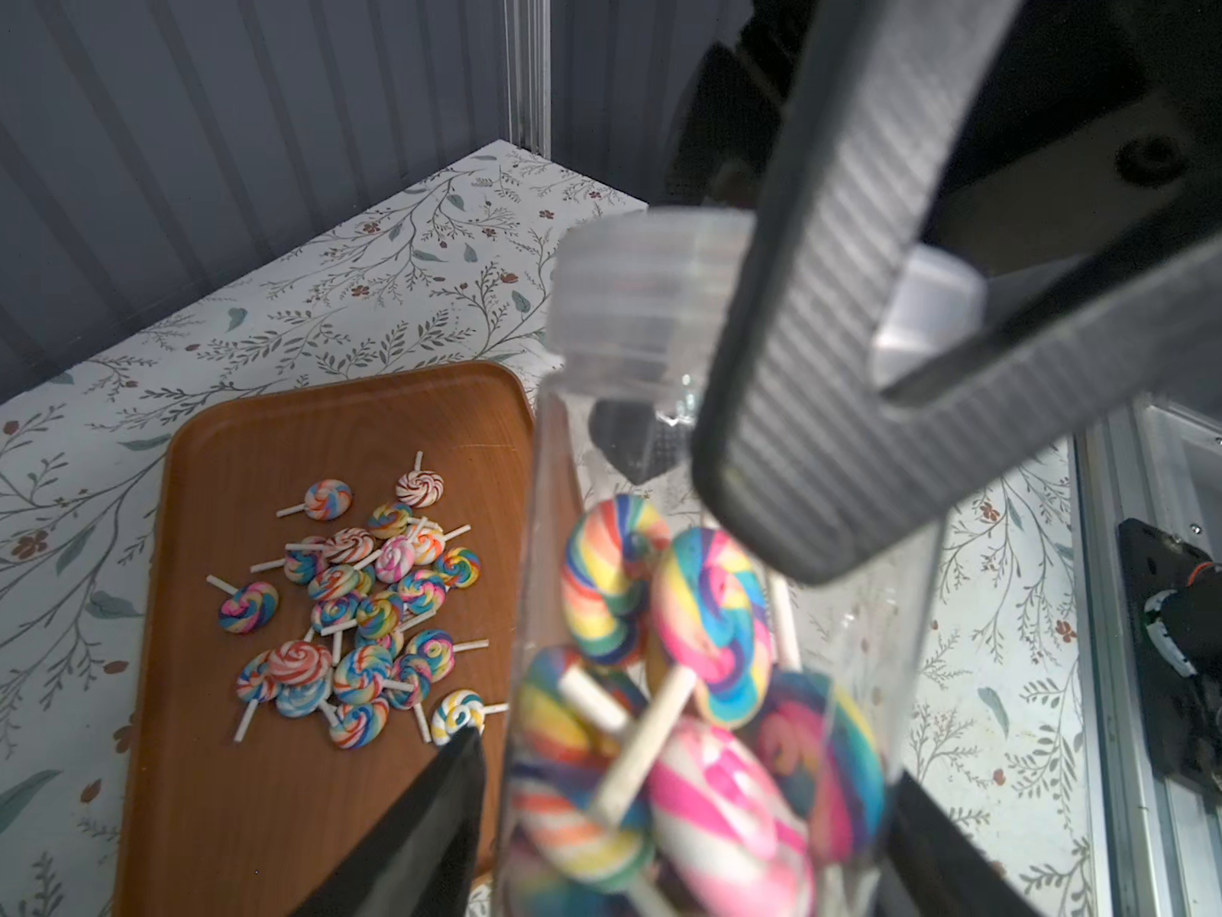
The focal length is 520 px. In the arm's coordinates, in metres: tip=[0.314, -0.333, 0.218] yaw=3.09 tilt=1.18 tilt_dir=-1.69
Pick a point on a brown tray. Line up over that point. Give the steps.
Brown tray: at (247, 819)
Where the gripper would land: (595, 855)
Offset right in the image ~ -0.159 m
Offset up in the image ~ 0.011 m
Image right, in the arm's axes = (cos(yaw), sin(yaw)) = (cos(3.09), sin(3.09)) = (-0.999, 0.052)
Image up, in the arm's axes = (-sin(yaw), cos(yaw)) = (-0.052, -0.999)
Move = offset right * image right + offset up * image up = -0.159 * (-0.999, 0.052) + 0.011 * (-0.052, -0.999) = (0.158, -0.019) m
New position = tip + move = (0.314, -0.333) + (0.158, -0.019) = (0.472, -0.352) m
Distance to move = sqrt(0.158**2 + (-0.019)**2) = 0.159 m
Lined up to begin with (within 0.02 m)? 0.159 >= 0.02, so no
